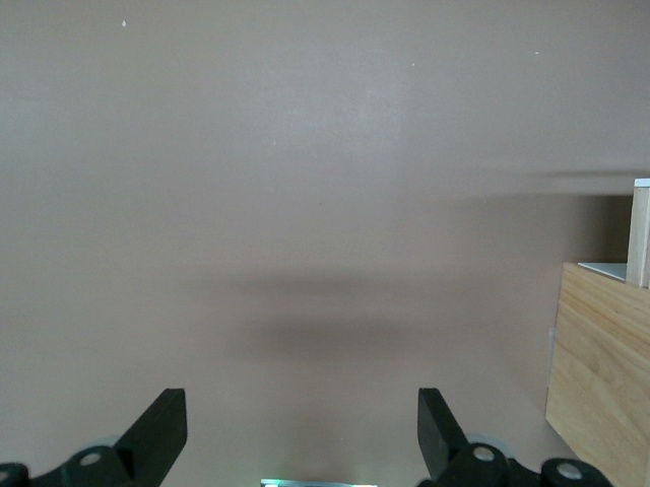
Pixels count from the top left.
[INFO] greater camera distance (the spot at (482, 38), the spot at (261, 400)): the spot at (261, 400)
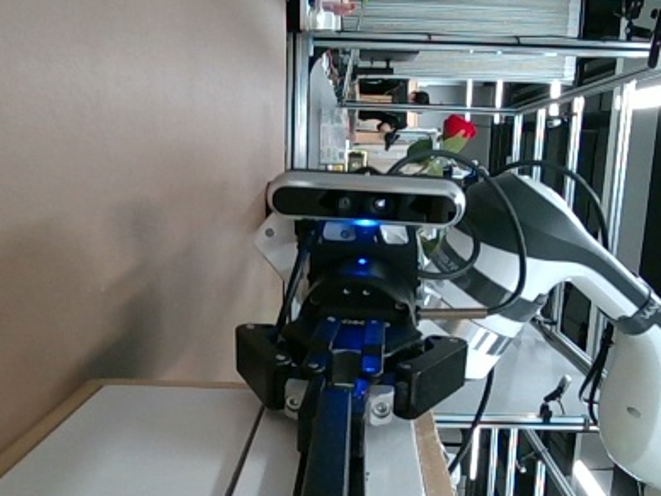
[INFO] greater camera distance (the spot at (63, 334), the spot at (244, 126)): the spot at (244, 126)
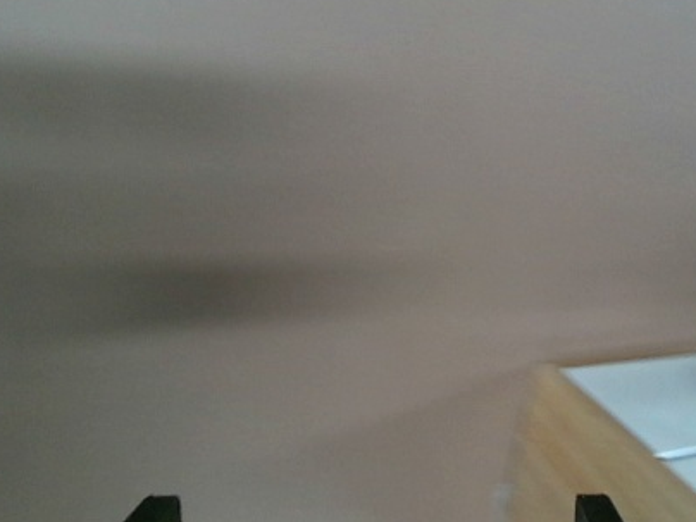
[INFO] greater camera distance (the spot at (448, 255), the spot at (286, 78)): the spot at (448, 255)
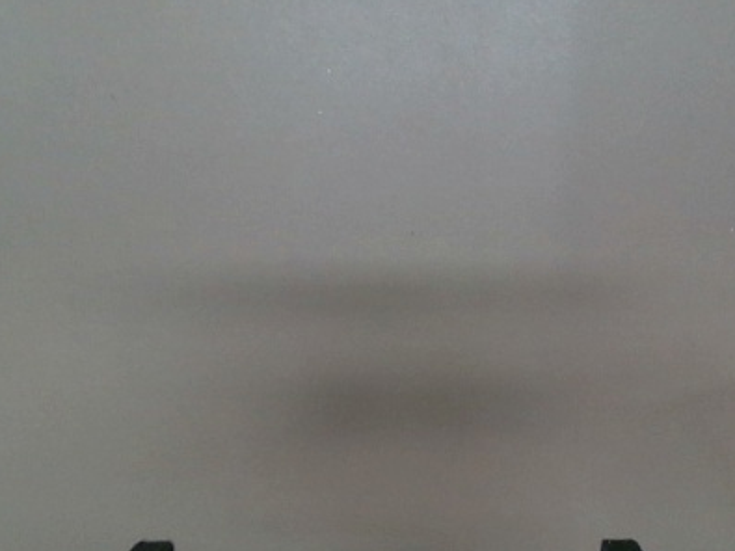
[INFO] greater camera distance (the spot at (512, 118), the spot at (21, 475)): the spot at (21, 475)
